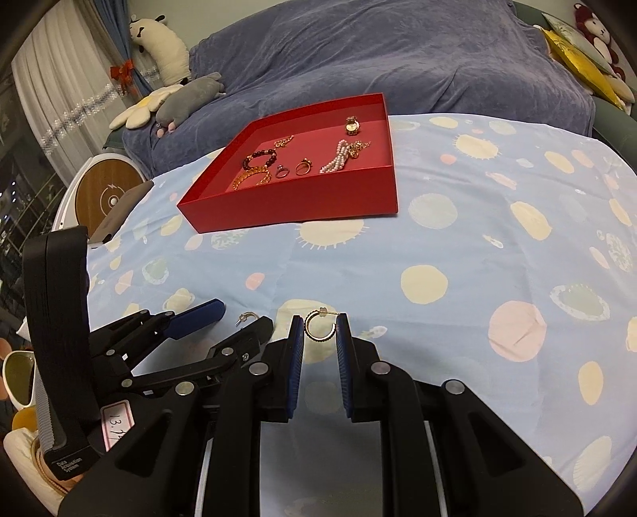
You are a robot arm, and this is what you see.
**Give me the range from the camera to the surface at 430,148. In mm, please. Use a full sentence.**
The camera is separated from the surface at 430,148 by 267 millimetres.

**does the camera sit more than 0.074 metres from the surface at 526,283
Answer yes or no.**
yes

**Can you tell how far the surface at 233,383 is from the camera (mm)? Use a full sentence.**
The camera is separated from the surface at 233,383 by 70 millimetres.

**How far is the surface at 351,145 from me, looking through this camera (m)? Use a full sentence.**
Along the camera's viewing axis, the surface at 351,145 is 0.310 metres out.

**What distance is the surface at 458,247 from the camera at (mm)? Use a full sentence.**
The distance from the camera to the surface at 458,247 is 173 millimetres.

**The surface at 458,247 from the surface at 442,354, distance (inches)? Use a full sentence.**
Going straight from the surface at 458,247 to the surface at 442,354 covers 3.5 inches.

